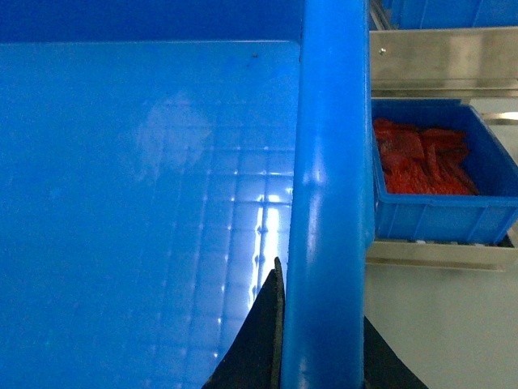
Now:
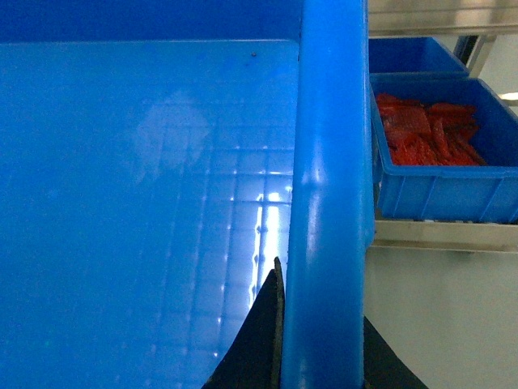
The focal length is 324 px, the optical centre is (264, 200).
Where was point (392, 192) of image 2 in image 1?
[386, 216]
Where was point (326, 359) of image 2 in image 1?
on the gripper
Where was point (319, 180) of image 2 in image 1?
moved
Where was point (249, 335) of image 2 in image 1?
on the gripper
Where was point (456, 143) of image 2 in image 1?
[448, 167]
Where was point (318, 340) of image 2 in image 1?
on the gripper
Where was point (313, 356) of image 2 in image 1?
on the gripper
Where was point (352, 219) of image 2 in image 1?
on the gripper
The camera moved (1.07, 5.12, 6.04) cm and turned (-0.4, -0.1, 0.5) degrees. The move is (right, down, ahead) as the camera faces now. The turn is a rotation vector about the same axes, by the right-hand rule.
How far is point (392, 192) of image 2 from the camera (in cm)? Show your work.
Same point in image 1: (386, 216)
Lens distortion: small
Corrected for the turn = (386, 216) rotated by (0.4, 0.1, -0.5) degrees = (387, 213)
Disparity in y = 213 − 192 = 21 px
Pixels from centre = 213 − 200 = 13 px
Depth = (focal length × move down − pixels from centre × move ahead) ÷ disparity = (324 × 5.12 − 13 × 6.04) ÷ 21 = (1658.88 − 78.52) ÷ 21 = 1580.36 ÷ 21 = 75.3 cm
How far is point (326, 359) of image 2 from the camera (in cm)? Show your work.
Same point in image 1: it moves with the camera, so can't triangulate
Depth by eye ≈ 6.1 cm
